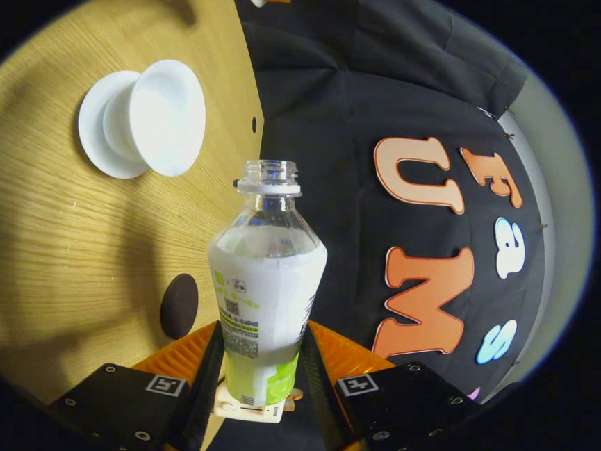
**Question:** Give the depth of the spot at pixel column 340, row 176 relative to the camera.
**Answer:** about 55.0 cm

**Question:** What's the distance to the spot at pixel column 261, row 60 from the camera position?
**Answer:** about 53.9 cm

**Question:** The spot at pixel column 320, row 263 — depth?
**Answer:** about 9.0 cm

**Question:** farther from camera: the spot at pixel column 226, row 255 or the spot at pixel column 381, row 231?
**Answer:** the spot at pixel column 381, row 231

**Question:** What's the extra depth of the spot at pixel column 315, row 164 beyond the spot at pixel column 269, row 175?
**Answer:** about 47.6 cm

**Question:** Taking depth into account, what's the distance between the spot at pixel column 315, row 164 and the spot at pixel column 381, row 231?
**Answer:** about 25.5 cm

